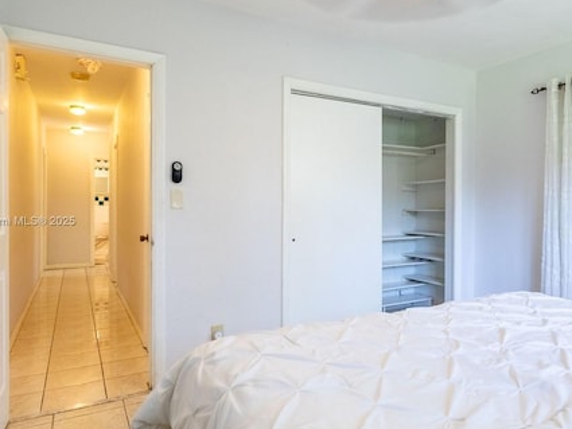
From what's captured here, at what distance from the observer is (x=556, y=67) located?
3028mm

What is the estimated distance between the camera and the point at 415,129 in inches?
182

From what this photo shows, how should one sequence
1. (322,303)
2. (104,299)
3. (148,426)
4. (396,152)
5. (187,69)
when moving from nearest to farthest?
(148,426), (187,69), (322,303), (396,152), (104,299)

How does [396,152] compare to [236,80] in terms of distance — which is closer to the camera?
[236,80]

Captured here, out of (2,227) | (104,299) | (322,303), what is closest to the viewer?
(2,227)

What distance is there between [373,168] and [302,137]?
72cm

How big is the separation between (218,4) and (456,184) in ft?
7.96

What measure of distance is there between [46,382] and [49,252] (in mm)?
5557

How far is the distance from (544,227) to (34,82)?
5.07m

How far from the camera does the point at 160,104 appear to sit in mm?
2576

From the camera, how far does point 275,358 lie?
1230mm

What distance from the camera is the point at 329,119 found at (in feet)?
10.4

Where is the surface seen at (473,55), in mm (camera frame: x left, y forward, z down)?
(-1571, 3336, -1326)

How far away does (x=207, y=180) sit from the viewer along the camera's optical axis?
2.69m

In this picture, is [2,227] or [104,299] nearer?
[2,227]

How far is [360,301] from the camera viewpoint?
332cm

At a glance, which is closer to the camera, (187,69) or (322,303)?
(187,69)

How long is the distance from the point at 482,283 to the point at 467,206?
72 cm

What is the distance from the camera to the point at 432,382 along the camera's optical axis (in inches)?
41.3

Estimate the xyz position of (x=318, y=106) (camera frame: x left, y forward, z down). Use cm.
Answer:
(-26, 313, -81)

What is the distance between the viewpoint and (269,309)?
2.87 metres

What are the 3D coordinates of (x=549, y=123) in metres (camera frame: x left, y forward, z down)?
(-2.00, 2.94, -0.69)

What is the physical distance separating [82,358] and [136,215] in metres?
1.27
